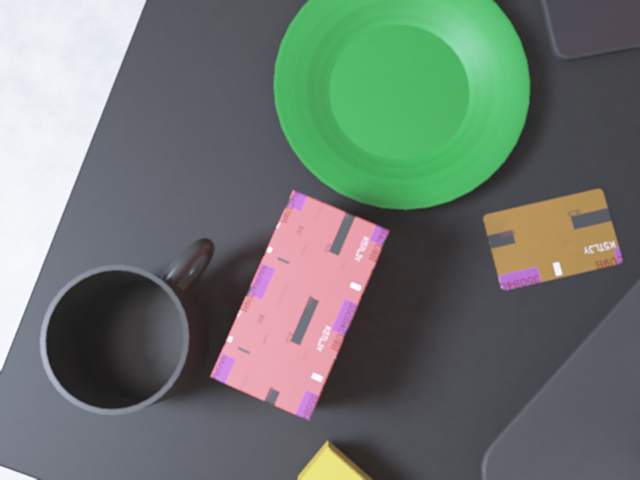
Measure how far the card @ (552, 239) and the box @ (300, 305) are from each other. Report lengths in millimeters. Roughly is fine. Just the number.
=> 194
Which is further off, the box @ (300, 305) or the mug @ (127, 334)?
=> mug
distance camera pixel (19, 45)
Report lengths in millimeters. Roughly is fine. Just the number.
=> 1192
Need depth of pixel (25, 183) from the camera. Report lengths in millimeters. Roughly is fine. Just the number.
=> 1162
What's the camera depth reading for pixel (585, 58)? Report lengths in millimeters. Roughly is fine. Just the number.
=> 540
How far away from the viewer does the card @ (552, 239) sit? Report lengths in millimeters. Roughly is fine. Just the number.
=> 523
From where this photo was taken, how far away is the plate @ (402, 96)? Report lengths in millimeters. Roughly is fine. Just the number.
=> 535
